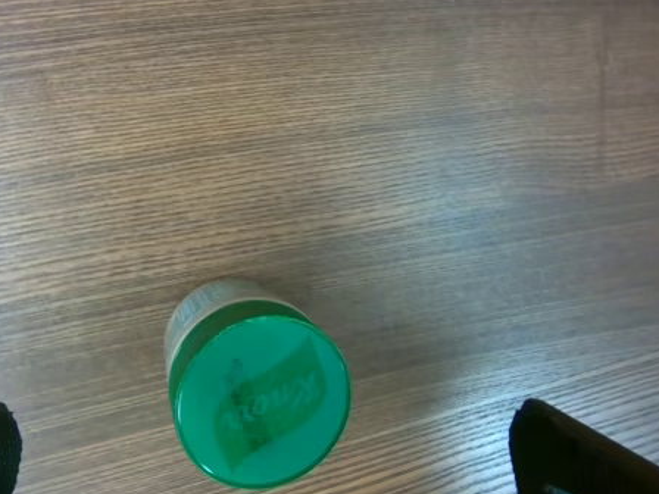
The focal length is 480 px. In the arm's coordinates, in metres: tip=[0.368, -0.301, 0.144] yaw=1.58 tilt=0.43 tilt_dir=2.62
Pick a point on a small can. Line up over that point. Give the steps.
Small can: at (255, 362)
Spot straight below the gripper: (216, 339)
Gap right in the picture ~ 0.014 m
Gap up in the picture ~ -0.009 m
Picture right, in the arm's axes = (cos(yaw), sin(yaw)) = (cos(1.58), sin(1.58)) = (-0.009, 1.000)
Picture up, in the arm's axes = (-sin(yaw), cos(yaw)) = (-1.000, -0.009)
Move = gap right * picture right + gap up * picture up = 0.014 * (-0.009, 1.000) + (-0.009) * (-1.000, -0.009) = (0.009, 0.014) m
Goal = tip + move = (0.368, -0.301) + (0.009, 0.014) = (0.377, -0.287) m
Length of the move = sqrt(0.009**2 + 0.014**2) = 0.017 m
Already lined up (within 0.02 m)? 0.017 < 0.02, so yes
